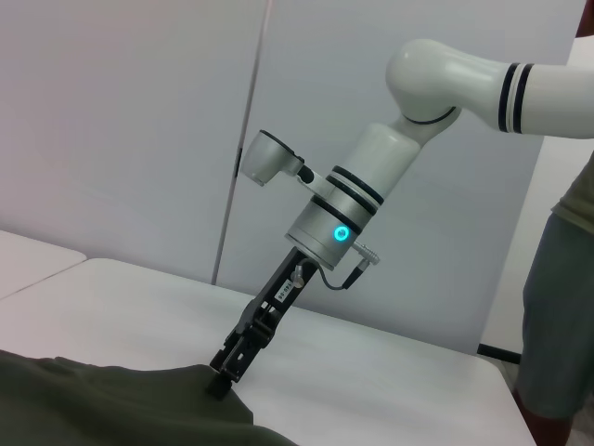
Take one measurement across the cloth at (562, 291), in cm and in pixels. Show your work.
Actual size: about 38.8 cm
Opposite edges: (552, 418), (568, 222)
Size in the image = sqrt((568 - 552)^2 + (418 - 222)^2) = 197 px
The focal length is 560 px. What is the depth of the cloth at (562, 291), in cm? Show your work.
Distance from the camera = focal length * actual size / size in the image = 560 * 38.8 / 197 = 110.3 cm
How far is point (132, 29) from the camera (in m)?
0.766
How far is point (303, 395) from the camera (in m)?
0.562
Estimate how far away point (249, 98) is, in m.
0.763
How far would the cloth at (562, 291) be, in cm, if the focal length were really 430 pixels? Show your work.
Distance from the camera = focal length * actual size / size in the image = 430 * 38.8 / 197 = 84.7 cm
